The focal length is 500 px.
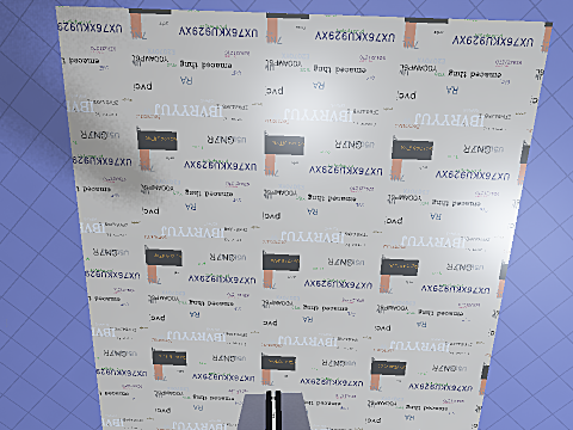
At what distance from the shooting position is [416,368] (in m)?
0.262

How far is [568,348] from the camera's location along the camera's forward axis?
254 millimetres

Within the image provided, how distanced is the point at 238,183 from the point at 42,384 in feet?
0.528

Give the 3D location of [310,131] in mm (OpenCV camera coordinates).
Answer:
(11, -38, 225)

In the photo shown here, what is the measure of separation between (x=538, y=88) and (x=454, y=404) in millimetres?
168

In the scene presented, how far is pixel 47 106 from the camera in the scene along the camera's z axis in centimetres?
22.7

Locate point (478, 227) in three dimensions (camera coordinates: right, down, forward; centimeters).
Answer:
(9.2, 0.6, 23.6)

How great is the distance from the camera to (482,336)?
0.254 meters

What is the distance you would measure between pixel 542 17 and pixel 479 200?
0.267 feet

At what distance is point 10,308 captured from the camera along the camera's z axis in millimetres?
261

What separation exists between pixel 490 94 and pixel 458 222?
60mm

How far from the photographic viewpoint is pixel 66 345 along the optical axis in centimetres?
26.7

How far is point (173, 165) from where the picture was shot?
0.763ft

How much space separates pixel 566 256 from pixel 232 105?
175 millimetres

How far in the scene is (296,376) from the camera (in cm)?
26.7

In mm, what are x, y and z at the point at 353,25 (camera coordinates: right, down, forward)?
(29, -80, 210)

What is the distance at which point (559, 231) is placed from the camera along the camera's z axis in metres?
0.235
